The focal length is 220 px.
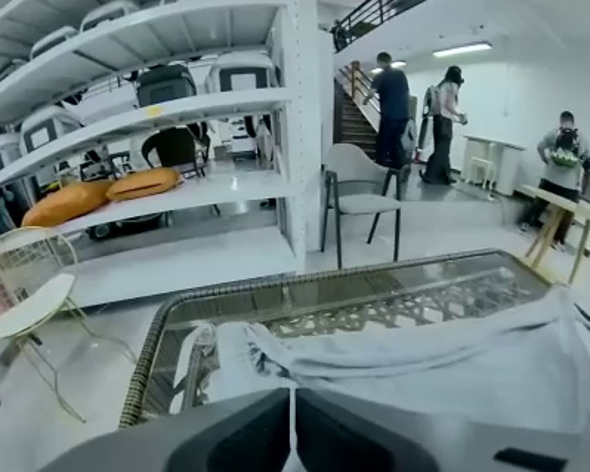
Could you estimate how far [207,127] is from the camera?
1.432 meters

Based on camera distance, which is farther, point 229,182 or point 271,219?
point 271,219

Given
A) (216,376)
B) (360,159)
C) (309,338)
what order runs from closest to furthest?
(216,376) < (309,338) < (360,159)

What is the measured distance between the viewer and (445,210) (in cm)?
214.7

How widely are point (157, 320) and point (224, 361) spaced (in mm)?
138

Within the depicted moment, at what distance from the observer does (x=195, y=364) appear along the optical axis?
0.187 meters

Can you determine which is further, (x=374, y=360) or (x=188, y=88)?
(x=188, y=88)

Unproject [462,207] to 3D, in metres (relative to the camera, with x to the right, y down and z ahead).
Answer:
(1.807, -0.371, 2.174)

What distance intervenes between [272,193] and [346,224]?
1.079m

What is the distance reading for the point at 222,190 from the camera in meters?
1.085

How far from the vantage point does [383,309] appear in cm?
25.8

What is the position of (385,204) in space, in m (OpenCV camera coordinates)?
(0.574, -0.210, 1.407)

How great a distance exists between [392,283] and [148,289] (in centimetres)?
130.7

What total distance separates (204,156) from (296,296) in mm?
1776

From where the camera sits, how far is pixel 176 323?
23.4cm

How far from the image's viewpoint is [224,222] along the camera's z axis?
5.448ft

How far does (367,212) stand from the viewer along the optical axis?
1330 millimetres

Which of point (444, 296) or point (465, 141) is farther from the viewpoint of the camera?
point (465, 141)

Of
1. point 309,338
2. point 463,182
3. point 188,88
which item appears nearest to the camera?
point 309,338

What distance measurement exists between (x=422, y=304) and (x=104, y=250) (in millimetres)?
2070

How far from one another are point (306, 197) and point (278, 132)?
0.473 m

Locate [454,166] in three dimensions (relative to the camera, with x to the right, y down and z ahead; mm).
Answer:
(2867, -1361, 3642)

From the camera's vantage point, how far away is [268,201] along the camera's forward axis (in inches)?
72.76
